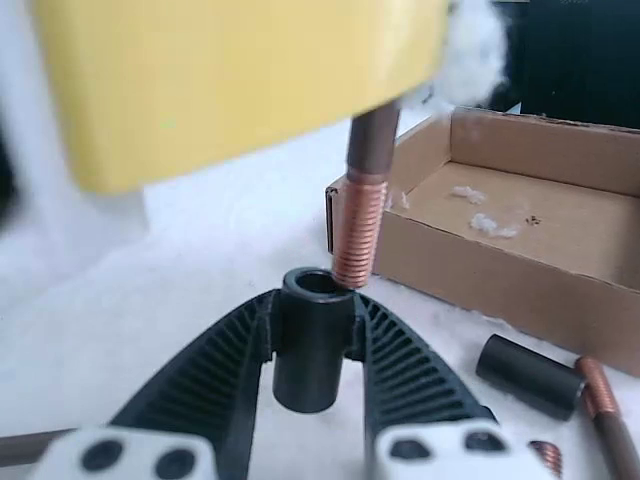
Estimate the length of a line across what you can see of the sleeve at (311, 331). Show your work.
True size ≈ 4.3 cm
Edges: (300, 412), (320, 269)
Size in the image = sqrt((320 - 300)^2 + (412 - 269)^2) = 144 px
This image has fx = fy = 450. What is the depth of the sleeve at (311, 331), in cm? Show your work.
Depth = focal length * true size / size in the image = 450 * 4.3 / 144 = 13.4 cm
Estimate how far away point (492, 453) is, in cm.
7.3
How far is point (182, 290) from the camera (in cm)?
24.4
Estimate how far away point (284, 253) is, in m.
0.267
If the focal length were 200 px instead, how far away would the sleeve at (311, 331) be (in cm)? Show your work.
Depth = focal length * true size / size in the image = 200 * 4.3 / 144 = 6.0 cm
